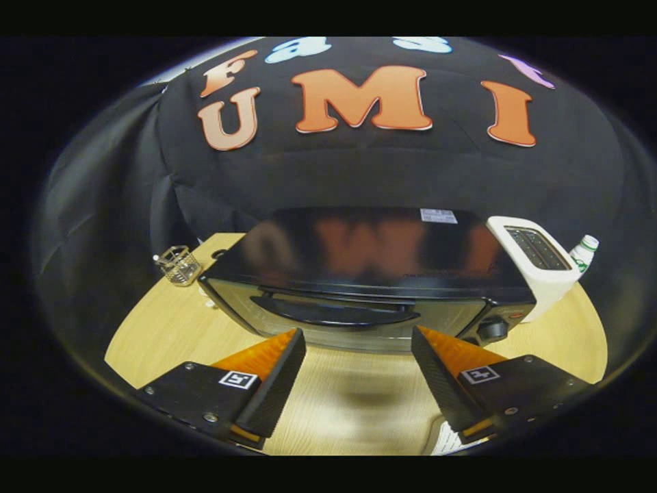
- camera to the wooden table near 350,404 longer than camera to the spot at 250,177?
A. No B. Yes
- A. No
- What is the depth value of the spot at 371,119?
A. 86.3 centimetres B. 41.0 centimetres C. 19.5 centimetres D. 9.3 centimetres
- B. 41.0 centimetres
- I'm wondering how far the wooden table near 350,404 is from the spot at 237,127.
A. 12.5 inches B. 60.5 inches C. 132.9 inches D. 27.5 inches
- D. 27.5 inches
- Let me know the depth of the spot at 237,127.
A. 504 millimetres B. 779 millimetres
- A. 504 millimetres
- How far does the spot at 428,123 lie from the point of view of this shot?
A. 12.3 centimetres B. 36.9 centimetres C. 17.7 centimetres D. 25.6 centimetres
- B. 36.9 centimetres
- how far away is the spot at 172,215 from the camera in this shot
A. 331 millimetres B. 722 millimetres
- B. 722 millimetres
